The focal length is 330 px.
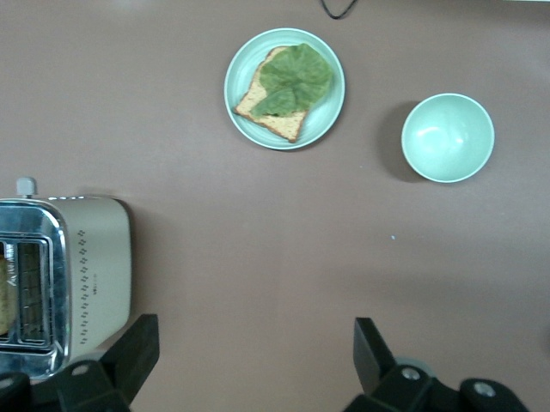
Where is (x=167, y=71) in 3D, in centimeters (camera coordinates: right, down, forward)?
(-19.9, -24.9, 59.5)

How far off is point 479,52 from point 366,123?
8.45 inches

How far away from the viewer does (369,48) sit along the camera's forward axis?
56.3 cm

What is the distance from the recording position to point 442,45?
1.809 feet

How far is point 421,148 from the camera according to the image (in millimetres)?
550

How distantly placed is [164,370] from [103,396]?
622mm

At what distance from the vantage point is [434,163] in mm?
547

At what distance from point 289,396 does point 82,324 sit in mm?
375

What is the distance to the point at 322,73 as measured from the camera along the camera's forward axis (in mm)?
546

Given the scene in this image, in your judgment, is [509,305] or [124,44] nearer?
[509,305]

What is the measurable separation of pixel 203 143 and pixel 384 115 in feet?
1.049

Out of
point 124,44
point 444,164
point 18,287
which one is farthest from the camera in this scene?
point 124,44

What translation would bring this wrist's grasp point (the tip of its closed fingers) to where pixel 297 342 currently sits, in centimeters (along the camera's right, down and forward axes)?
(4.7, 17.7, 43.5)

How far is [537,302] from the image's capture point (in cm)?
55.8

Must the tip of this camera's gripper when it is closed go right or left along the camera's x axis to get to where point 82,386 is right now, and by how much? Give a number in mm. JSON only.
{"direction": "left", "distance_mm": 46}

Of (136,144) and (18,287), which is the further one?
(136,144)

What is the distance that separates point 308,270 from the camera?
591 millimetres

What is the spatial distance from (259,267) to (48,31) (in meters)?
0.585

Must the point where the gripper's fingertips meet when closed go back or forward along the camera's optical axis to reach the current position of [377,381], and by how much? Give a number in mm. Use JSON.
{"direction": "back", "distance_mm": 51}

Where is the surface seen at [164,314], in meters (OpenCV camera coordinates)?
(-0.211, 0.196, 0.620)

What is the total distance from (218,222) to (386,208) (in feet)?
0.971

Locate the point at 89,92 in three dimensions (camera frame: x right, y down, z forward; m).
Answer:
(-0.347, -0.217, 0.610)

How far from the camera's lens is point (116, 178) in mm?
615

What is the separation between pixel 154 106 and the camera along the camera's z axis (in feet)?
1.972

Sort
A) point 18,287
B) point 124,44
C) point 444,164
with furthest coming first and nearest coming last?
point 124,44 → point 444,164 → point 18,287

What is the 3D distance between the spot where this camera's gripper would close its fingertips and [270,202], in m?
0.433

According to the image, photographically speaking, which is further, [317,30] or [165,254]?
[165,254]
